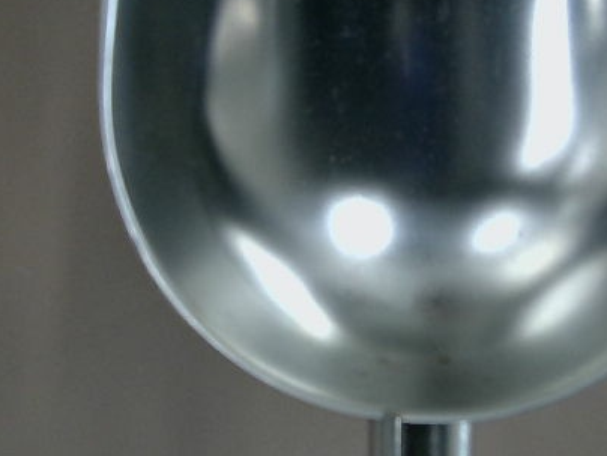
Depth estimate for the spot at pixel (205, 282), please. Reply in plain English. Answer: In camera coordinates, the spot at pixel (205, 282) has a depth of 12.2 centimeters.
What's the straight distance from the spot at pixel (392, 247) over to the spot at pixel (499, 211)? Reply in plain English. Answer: As the crow flies, the spot at pixel (392, 247) to the spot at pixel (499, 211) is 2.1 centimeters.
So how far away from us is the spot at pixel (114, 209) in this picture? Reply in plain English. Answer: The camera is separated from the spot at pixel (114, 209) by 34.9 centimeters.
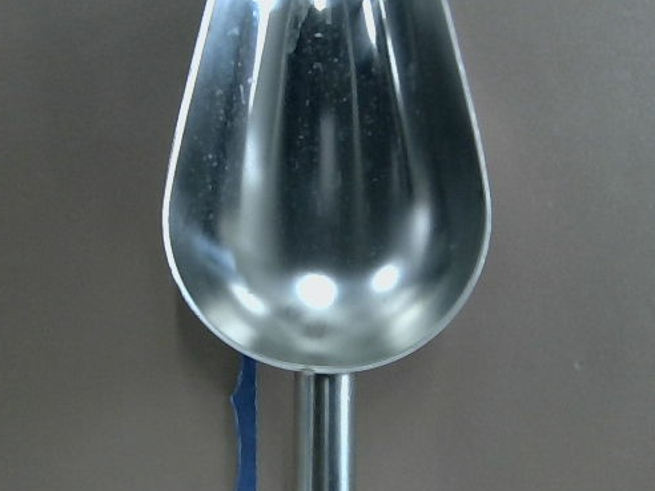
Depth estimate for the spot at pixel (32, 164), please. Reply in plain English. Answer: In camera coordinates, the spot at pixel (32, 164) has a depth of 22.8 centimeters.
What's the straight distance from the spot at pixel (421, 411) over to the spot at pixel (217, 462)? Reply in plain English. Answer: As the crow flies, the spot at pixel (421, 411) to the spot at pixel (217, 462) is 7.9 centimeters.
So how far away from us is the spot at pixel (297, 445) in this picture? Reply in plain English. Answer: The camera is separated from the spot at pixel (297, 445) by 22.7 centimeters.
